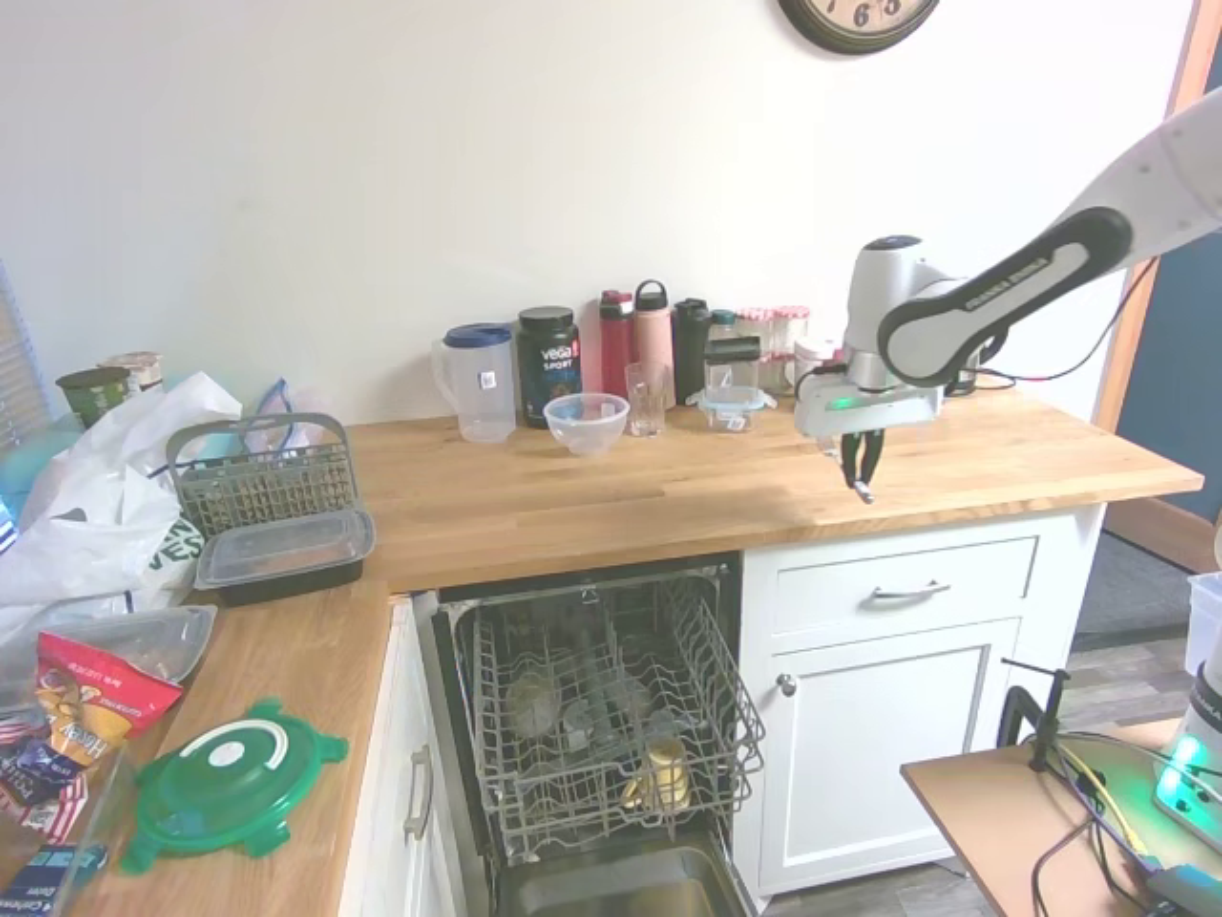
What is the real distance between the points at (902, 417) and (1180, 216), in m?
0.397
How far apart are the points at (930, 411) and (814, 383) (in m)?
0.174
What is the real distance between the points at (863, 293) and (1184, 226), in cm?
31.3
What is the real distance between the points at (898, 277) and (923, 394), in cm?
19.2
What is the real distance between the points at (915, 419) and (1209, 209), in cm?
40.9
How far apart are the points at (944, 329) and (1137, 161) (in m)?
0.213
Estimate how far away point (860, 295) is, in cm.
92.2
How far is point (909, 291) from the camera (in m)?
0.899
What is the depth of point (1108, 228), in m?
0.690
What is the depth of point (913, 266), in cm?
88.5
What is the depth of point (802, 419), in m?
1.000
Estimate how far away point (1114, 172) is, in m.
0.706
